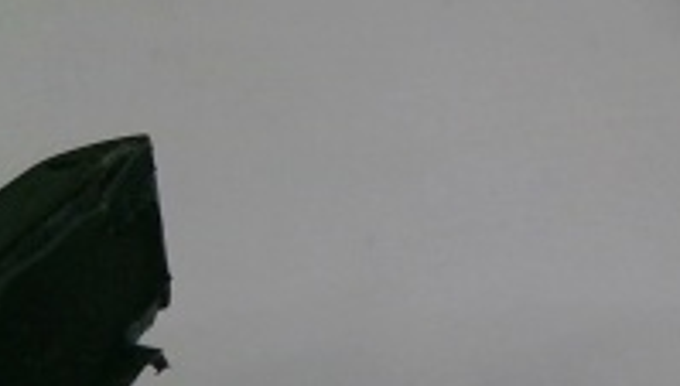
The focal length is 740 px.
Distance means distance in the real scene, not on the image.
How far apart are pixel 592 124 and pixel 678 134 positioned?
36mm

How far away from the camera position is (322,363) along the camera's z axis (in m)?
0.190

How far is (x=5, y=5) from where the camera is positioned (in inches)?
10.81

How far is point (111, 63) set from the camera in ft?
0.852

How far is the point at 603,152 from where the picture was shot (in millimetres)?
258

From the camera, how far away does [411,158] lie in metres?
0.244

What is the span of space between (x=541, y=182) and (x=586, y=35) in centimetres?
10.1

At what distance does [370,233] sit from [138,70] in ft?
0.326

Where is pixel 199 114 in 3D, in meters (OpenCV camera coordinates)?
(-0.043, -0.025, 0.247)

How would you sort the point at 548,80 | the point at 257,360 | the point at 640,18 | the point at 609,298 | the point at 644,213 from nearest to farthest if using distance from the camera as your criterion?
the point at 257,360 < the point at 609,298 < the point at 644,213 < the point at 548,80 < the point at 640,18

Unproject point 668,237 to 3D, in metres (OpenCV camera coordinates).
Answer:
(0.108, 0.015, 0.232)

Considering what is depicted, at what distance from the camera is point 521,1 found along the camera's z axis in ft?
1.059

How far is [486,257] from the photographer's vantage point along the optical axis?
218mm

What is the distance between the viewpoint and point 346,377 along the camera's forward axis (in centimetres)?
18.8

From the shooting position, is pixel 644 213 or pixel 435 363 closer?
pixel 435 363

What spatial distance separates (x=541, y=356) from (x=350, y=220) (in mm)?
68

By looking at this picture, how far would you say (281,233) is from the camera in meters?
0.217

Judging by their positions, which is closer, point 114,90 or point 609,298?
point 609,298

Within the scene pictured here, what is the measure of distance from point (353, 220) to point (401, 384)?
0.180 feet

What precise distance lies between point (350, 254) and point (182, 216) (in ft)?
0.156

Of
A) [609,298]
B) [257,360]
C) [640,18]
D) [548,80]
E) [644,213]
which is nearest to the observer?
[257,360]

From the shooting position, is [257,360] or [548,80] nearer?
[257,360]

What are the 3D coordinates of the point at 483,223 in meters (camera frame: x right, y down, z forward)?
(0.045, 0.010, 0.227)
